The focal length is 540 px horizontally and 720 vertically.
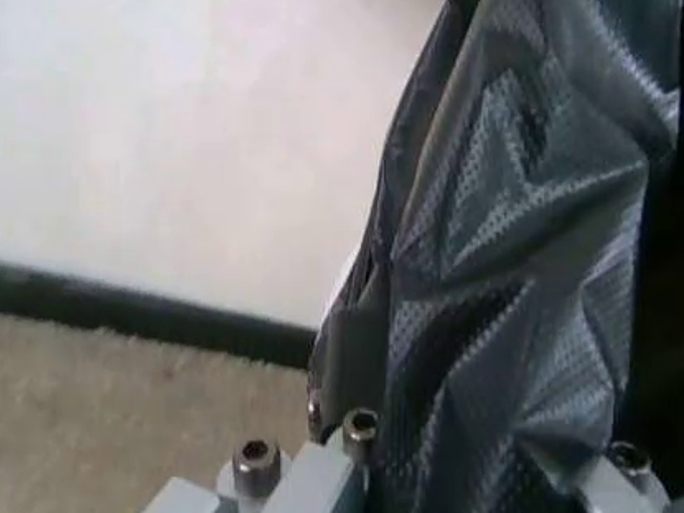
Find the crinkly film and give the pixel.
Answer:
(524, 309)

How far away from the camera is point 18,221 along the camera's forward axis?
50.2cm

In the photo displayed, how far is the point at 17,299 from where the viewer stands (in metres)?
0.541

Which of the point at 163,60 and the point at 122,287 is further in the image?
the point at 122,287

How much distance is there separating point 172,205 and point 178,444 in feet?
0.591

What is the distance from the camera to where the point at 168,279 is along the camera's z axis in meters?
0.554

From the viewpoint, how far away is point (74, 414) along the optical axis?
51.5cm

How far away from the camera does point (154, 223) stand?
0.515m

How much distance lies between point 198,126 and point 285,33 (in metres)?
0.100

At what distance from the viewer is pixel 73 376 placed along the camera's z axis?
53.6 cm

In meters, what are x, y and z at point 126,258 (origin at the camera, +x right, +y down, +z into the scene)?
(-0.214, 0.002, 0.535)

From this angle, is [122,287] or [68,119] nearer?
[68,119]

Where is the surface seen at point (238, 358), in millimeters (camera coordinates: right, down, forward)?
(-118, 89, 611)

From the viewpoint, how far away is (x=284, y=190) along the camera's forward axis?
50.5cm

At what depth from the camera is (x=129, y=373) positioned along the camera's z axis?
559 millimetres

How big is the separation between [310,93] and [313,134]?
31 mm

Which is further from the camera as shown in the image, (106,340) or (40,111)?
(106,340)

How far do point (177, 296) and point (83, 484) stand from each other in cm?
16.3
